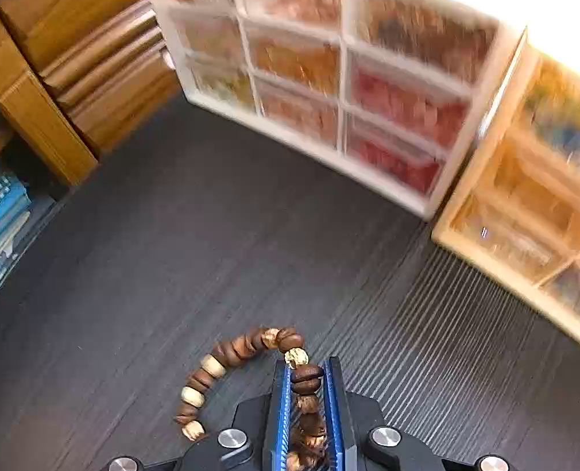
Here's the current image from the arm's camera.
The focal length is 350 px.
Query: In the actual world, the dark ribbed tabletop near x=145, y=278 is how far from the point at x=194, y=378?
Result: approximately 6.2 cm
Query: Along the viewing direction, how far away is the dark ribbed tabletop near x=145, y=278?
Result: approximately 17.2 cm
Query: Would you say the point at x=360, y=343 sits under 20 cm away from the camera?
Result: yes
Query: Which one is closer to the lens, the point at x=13, y=195 or the point at x=560, y=176, in this image?
Result: the point at x=560, y=176
Query: Tell me how far it is between the point at x=557, y=226 and the point at x=360, y=343.
Result: approximately 9.9 cm
Query: What depth does the camera see the point at x=146, y=26 at?
Result: approximately 32.6 cm
Query: how far away is the point at x=557, y=226 from the camera in this shot
Result: approximately 11.1 cm
